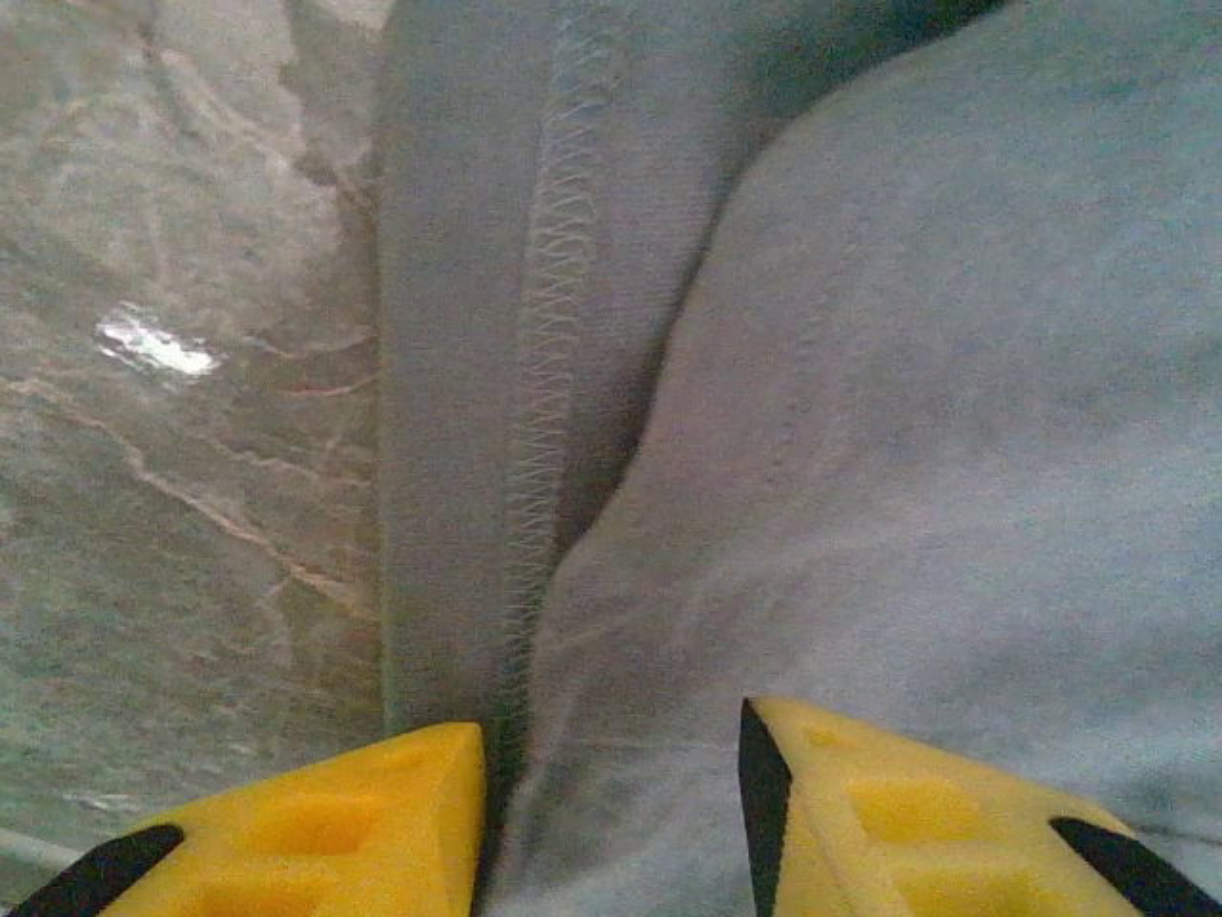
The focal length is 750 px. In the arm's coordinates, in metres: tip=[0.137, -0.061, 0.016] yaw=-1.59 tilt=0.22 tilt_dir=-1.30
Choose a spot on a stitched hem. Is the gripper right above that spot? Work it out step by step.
Stitched hem: at (545, 383)
Going straight down, the gripper lands at: (597, 690)
Gap right in the image ≈ -0.005 m
Gap up in the image ≈ 0.044 m
Image right, in the arm's axes = (cos(yaw), sin(yaw)) = (cos(-1.59), sin(-1.59)) = (-0.019, -1.000)
Image up, in the arm's axes = (-sin(yaw), cos(yaw)) = (1.000, -0.019)
Move = gap right × image right + gap up × image up = -0.005 × (-0.019, -1.000) + 0.044 × (1.000, -0.019) = (0.044, 0.004) m
New position = tip + move = (0.137, -0.061) + (0.044, 0.004) = (0.181, -0.057) m
Distance to move = √(0.044² + 0.004²) = 0.044 m
Lined up (within 0.02 m)? 0.044 ≥ 0.02, so no
